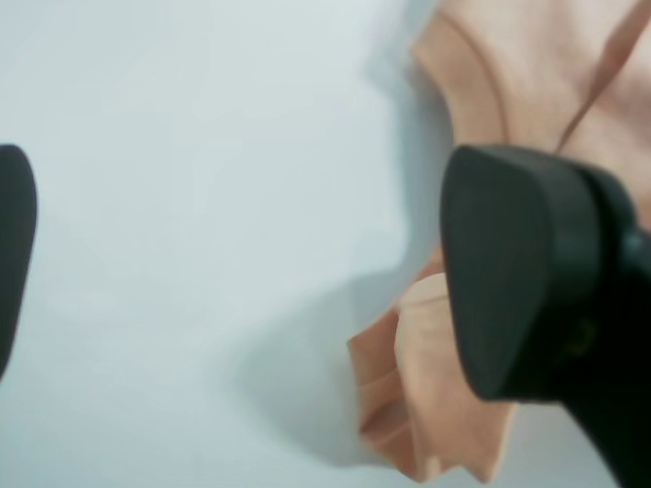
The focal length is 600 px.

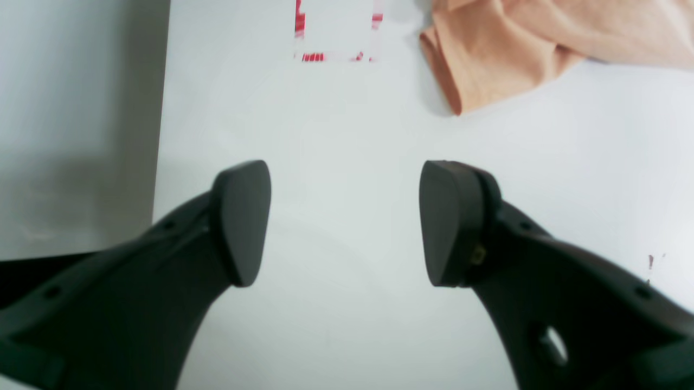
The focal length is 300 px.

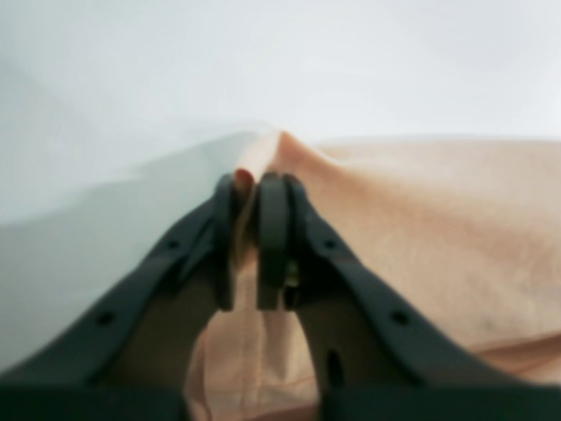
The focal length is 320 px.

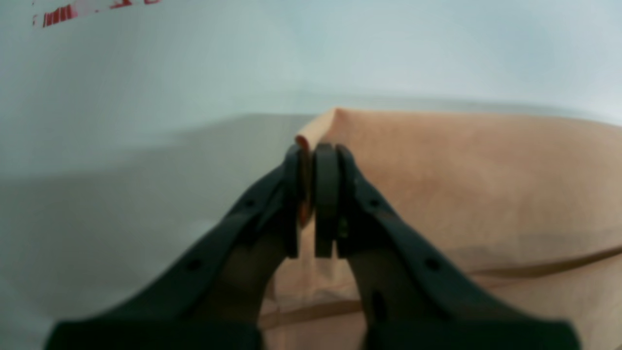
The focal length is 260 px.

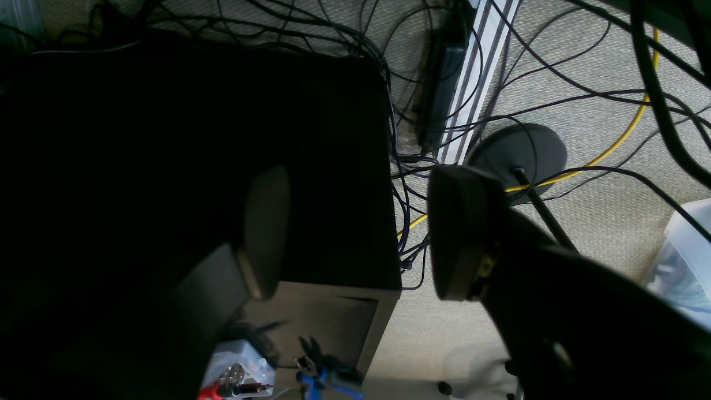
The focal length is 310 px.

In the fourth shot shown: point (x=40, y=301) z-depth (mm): 174
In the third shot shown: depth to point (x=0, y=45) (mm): 99
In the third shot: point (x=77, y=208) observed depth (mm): 113
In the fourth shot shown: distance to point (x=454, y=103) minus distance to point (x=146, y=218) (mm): -23
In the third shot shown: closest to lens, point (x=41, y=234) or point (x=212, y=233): point (x=212, y=233)
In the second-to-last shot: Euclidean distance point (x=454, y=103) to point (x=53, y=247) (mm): 259
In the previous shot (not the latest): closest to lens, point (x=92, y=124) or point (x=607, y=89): point (x=607, y=89)
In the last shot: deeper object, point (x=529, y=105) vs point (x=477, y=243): point (x=529, y=105)
